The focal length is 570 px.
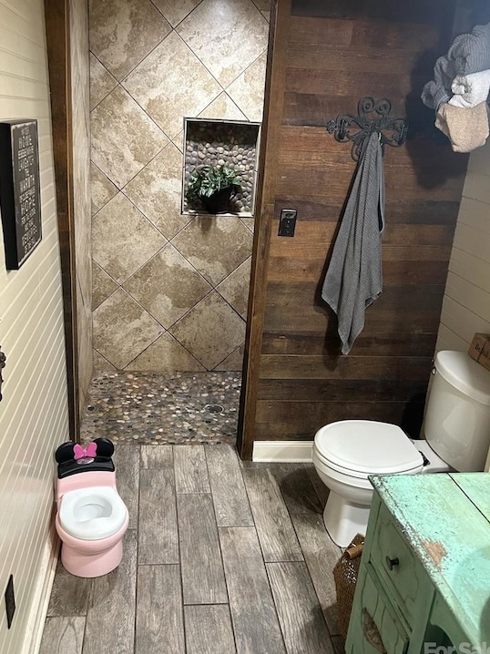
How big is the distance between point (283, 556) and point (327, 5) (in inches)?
87.4

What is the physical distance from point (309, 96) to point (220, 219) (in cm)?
125

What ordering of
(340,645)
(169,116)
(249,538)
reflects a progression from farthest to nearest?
(169,116) → (249,538) → (340,645)

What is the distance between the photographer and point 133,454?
9.54 ft

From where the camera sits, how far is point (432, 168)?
8.39 ft

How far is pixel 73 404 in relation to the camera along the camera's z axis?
8.84 ft

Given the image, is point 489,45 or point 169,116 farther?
point 169,116

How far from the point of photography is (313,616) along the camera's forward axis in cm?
209

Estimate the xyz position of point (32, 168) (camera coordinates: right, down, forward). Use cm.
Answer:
(-67, -50, 177)

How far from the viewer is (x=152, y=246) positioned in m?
3.51

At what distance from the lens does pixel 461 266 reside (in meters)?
2.61

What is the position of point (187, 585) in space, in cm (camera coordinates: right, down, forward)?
(-22, 96, 217)

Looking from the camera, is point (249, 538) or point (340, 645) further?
point (249, 538)

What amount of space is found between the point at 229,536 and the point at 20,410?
3.72 feet

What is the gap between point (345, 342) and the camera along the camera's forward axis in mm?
2659

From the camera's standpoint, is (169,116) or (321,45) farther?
(169,116)

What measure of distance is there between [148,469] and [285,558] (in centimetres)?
82

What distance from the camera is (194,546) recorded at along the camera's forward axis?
7.74 ft

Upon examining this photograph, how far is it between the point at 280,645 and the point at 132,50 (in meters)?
2.92

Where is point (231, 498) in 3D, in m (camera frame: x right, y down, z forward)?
(-0.06, 0.78, 2.65)

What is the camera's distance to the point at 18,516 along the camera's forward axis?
1696 millimetres

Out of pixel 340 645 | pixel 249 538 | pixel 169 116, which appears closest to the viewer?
pixel 340 645

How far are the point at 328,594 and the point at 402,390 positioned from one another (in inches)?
43.8
